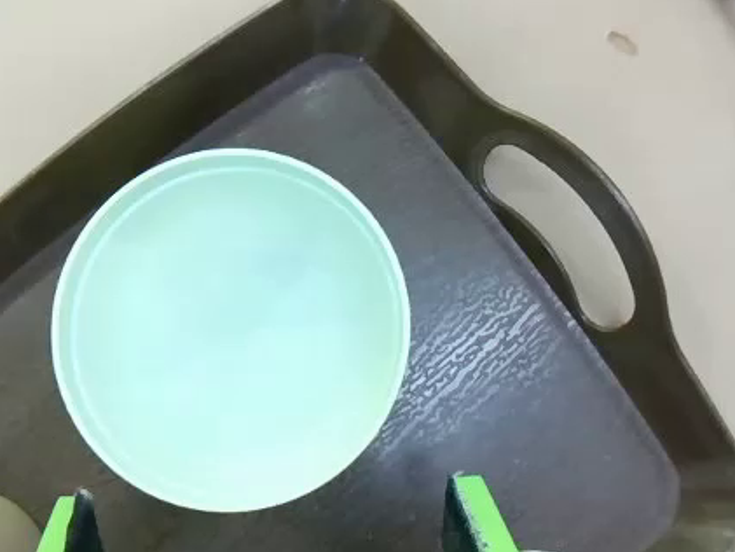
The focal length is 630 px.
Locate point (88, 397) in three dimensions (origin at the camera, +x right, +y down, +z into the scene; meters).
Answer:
(-0.089, 0.038, 0.185)

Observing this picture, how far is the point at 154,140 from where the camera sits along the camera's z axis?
0.250m

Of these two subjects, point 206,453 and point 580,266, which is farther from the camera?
point 580,266

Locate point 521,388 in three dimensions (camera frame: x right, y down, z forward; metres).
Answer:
(0.060, 0.043, 0.239)

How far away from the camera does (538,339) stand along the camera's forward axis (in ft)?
0.798

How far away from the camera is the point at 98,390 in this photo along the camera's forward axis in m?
0.188

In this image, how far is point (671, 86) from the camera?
272 mm

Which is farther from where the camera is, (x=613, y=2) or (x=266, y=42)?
(x=613, y=2)

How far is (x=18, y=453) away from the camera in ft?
0.757

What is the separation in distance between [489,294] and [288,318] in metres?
0.088

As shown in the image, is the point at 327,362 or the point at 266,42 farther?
the point at 266,42

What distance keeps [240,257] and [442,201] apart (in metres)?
0.093

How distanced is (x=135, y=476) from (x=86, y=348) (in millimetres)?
45

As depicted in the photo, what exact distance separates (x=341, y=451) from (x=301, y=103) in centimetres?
15.0

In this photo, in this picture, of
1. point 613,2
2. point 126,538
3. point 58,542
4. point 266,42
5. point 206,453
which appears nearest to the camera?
point 58,542

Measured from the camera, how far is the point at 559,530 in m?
0.229

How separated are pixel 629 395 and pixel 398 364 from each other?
113mm

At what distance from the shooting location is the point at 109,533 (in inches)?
8.88

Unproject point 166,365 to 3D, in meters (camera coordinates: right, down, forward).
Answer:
(-0.064, 0.028, 0.193)

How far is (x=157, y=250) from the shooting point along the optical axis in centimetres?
19.9

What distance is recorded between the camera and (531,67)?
272 millimetres

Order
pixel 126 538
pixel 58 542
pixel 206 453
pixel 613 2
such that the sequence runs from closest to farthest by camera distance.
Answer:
1. pixel 58 542
2. pixel 206 453
3. pixel 126 538
4. pixel 613 2

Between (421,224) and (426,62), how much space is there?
2.61 inches
